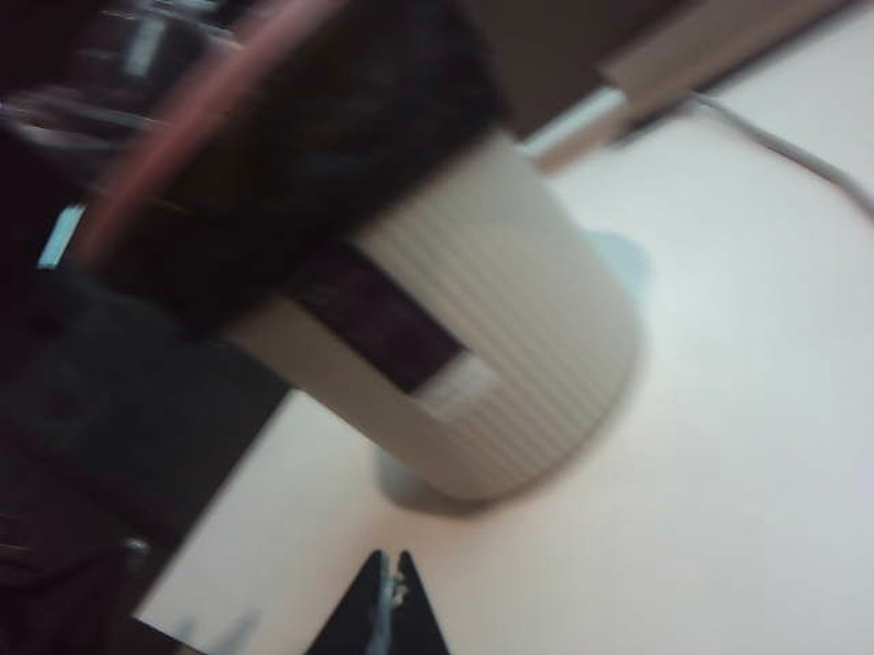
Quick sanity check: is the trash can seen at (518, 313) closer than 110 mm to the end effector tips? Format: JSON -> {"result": false}
